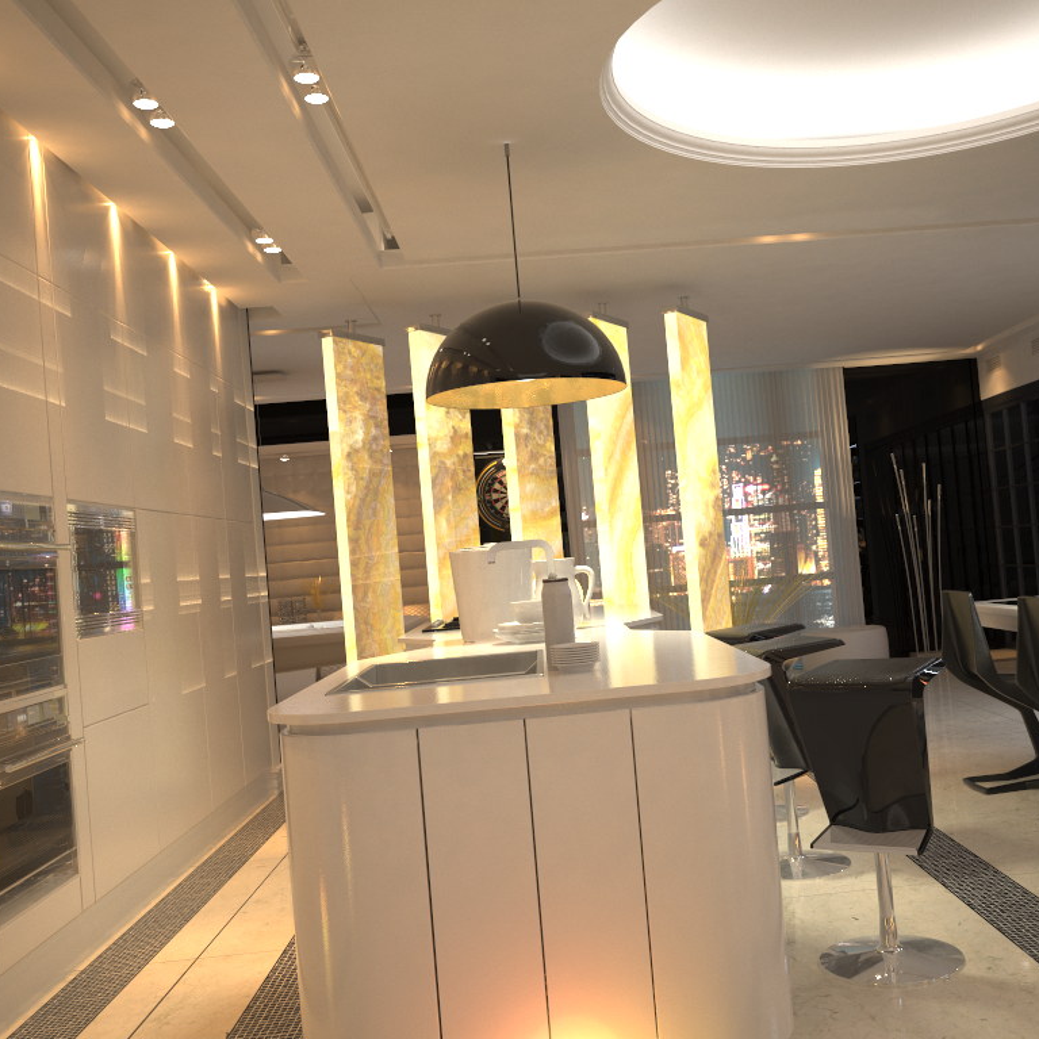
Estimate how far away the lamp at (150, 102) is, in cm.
384.5
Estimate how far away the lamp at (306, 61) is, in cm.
366.9
